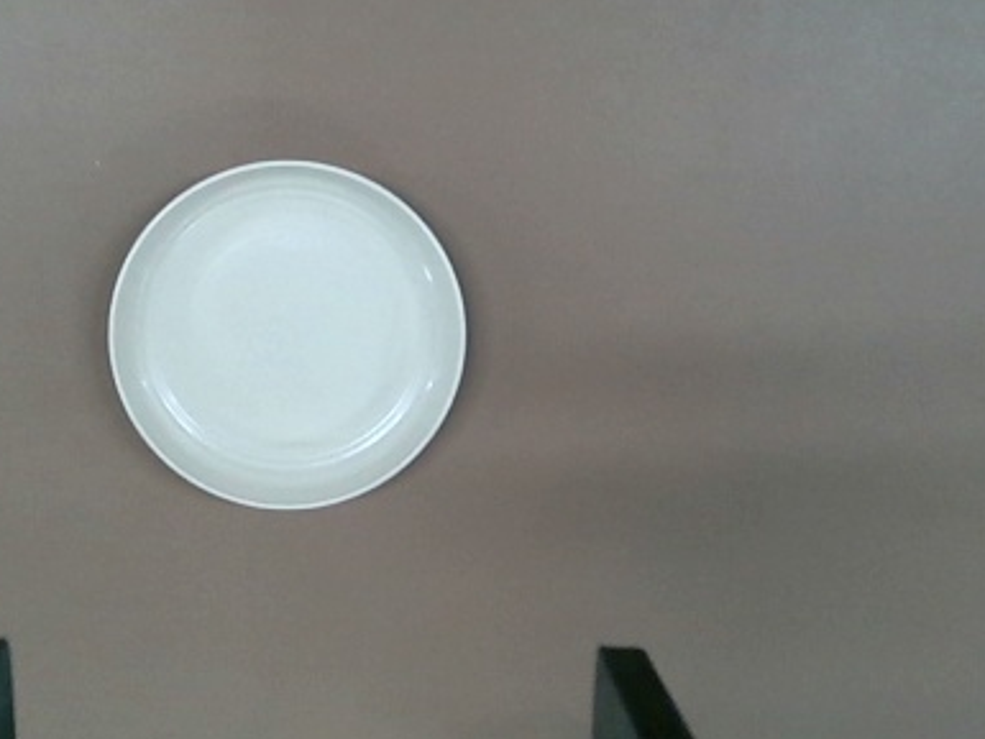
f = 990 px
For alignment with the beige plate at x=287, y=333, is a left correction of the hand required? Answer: Yes
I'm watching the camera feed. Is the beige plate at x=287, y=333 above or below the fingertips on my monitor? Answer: Above
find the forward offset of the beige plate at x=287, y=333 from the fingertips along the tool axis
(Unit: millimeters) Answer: 411
